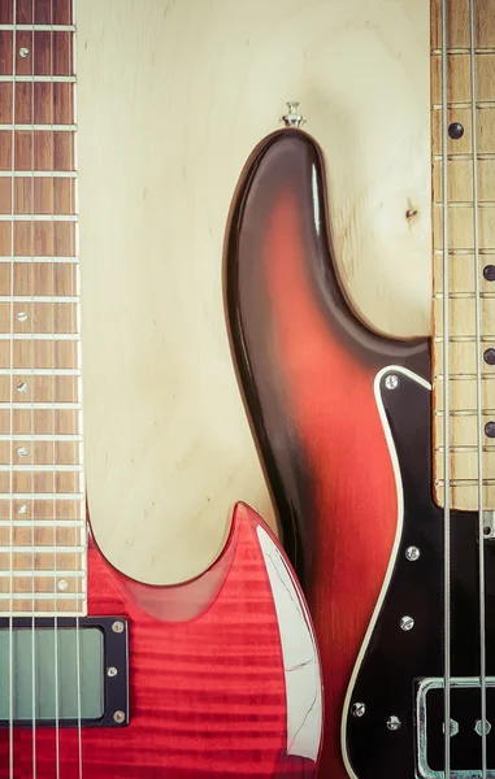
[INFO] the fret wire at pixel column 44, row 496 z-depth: 56.4 centimeters
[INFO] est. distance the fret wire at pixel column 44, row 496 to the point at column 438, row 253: 22.7 centimeters
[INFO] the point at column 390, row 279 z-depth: 57.7 centimeters
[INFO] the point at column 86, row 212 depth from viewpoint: 57.7 centimeters
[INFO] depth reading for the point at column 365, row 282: 57.6 centimeters
